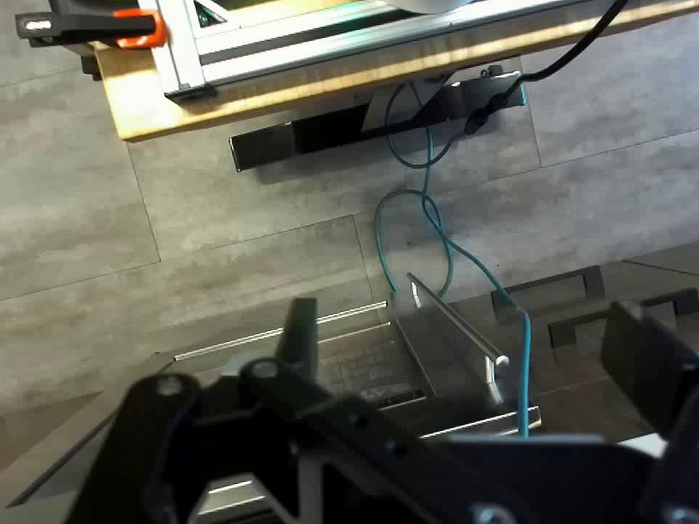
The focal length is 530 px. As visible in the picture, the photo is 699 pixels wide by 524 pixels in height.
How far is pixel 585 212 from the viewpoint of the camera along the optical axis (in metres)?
1.29

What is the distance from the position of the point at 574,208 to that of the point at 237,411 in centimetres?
132.0

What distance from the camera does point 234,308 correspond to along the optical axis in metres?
1.28

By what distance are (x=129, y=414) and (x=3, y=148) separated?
4.536ft

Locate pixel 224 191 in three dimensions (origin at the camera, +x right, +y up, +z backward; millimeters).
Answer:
(-291, 166, -1253)

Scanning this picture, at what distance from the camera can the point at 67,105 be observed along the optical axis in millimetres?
1224

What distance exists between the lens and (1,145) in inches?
48.38

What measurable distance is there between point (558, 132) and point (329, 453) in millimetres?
1330

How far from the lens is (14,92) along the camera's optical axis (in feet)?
4.00

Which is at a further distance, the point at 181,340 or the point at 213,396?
the point at 181,340

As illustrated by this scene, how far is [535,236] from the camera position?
129.7cm

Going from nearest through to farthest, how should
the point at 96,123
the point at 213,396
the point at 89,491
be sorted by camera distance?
the point at 89,491
the point at 213,396
the point at 96,123

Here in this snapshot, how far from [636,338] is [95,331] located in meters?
1.33

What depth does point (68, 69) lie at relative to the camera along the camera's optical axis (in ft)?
4.00

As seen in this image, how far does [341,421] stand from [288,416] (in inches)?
0.46

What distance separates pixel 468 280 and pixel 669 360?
118.9 centimetres

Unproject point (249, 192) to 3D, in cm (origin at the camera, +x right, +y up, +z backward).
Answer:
(-23.4, 16.3, -125.4)

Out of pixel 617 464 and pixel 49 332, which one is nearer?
pixel 617 464

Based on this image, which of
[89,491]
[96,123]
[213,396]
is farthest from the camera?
[96,123]

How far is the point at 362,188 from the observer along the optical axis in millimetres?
1259

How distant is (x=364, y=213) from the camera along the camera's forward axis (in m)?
1.26

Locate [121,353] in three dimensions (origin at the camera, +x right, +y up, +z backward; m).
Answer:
(-0.542, -0.218, -1.283)

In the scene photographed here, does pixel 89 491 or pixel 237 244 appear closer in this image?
pixel 89 491
